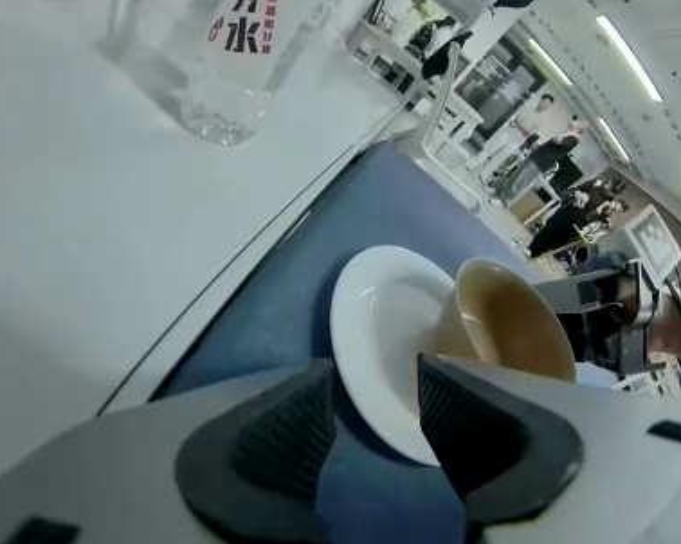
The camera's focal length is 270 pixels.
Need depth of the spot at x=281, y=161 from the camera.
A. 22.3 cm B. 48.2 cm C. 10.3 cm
A. 22.3 cm
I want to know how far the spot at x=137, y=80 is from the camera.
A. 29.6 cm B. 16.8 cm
B. 16.8 cm
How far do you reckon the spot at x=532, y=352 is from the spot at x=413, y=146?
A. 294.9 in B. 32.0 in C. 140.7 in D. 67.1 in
B. 32.0 in
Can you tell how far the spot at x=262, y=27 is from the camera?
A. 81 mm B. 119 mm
B. 119 mm
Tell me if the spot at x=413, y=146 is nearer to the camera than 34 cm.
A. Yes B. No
B. No
